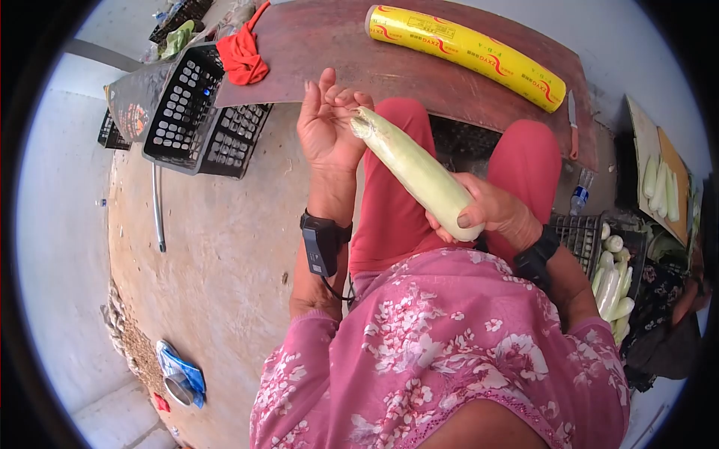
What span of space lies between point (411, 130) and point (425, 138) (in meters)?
0.032

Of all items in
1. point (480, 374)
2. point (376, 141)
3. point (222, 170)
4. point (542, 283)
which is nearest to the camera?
point (480, 374)

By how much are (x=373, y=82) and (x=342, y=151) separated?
0.260 meters

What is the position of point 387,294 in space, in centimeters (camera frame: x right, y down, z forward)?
(2.3, 7.5, 26.4)

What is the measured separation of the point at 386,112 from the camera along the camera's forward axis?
31.7 centimetres

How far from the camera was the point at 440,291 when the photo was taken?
0.804ft

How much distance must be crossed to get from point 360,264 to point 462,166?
479 mm

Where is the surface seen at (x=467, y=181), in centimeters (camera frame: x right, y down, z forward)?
(12.2, -6.2, 26.1)

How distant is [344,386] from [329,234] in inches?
6.09

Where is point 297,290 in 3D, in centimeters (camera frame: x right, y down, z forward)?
(-10.0, 8.3, 30.8)

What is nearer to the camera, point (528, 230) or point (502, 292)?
point (502, 292)

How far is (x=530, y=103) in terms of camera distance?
1.133 ft

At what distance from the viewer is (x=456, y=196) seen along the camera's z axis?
0.236m

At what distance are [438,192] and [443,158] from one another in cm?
49.4

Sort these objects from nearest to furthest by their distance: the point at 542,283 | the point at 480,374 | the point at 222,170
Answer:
the point at 480,374 → the point at 542,283 → the point at 222,170

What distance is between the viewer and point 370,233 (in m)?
0.394

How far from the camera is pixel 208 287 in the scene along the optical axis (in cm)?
84.2

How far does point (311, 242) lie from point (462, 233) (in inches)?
6.86

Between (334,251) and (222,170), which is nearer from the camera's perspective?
(334,251)

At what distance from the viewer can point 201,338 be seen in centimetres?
88.7

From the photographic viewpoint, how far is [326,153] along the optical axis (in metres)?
0.246

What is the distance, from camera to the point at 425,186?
23.3cm
